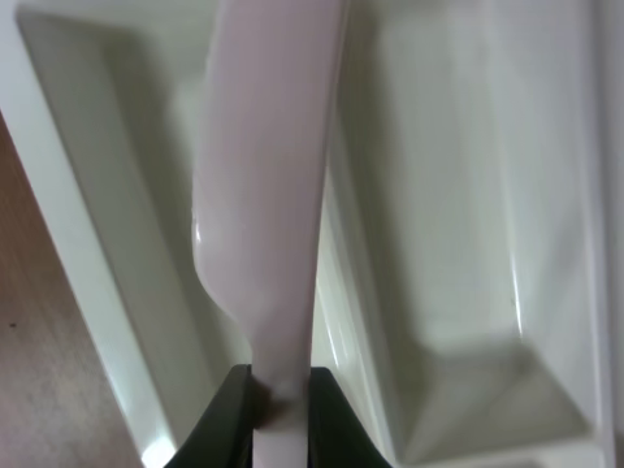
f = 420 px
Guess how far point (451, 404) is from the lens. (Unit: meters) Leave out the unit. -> 0.244
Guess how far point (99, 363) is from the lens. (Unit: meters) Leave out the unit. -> 0.238
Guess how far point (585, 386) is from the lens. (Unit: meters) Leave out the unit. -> 0.207
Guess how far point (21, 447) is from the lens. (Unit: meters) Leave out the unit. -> 0.251
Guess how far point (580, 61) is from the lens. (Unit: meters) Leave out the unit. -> 0.209
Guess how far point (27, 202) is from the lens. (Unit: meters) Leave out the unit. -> 0.212
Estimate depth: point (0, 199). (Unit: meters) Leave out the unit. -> 0.211
